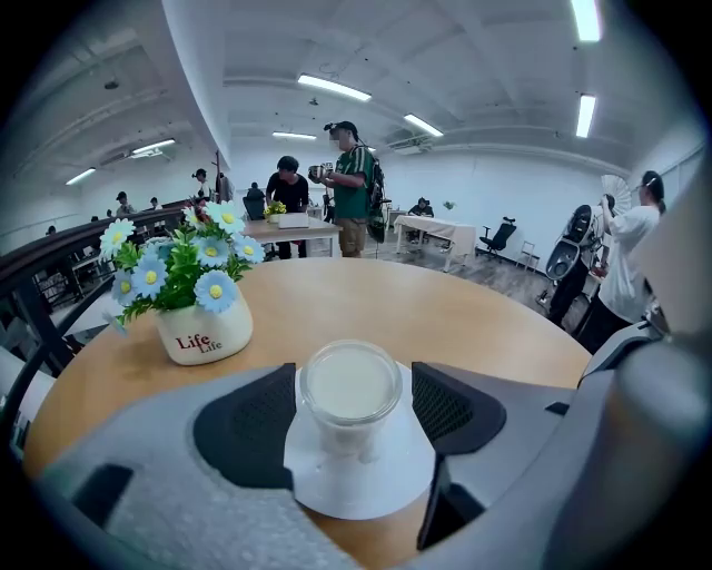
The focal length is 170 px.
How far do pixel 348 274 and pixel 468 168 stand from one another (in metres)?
5.38

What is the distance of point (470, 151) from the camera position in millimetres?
3379

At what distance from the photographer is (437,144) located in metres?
3.67

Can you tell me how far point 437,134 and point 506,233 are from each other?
2.87 metres

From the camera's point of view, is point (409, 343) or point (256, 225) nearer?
point (409, 343)

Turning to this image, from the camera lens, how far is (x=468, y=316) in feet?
0.90

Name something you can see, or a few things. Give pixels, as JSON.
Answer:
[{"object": "dish", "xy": [356, 473]}, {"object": "cup", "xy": [353, 384]}]

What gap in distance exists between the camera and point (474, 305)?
30.8cm

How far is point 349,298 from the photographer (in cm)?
32.0

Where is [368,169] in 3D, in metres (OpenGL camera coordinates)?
(0.103, 0.891, -1.177)

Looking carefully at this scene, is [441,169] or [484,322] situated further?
[441,169]

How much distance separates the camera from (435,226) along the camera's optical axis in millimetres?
2436

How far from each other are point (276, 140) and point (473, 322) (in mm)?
6536

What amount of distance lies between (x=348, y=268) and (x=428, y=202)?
4391 mm

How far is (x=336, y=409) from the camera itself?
0.259 ft

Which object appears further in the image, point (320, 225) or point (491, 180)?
point (491, 180)

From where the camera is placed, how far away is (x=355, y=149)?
1152 mm

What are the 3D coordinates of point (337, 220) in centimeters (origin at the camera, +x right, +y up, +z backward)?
(-16.1, 55.5, -145.1)
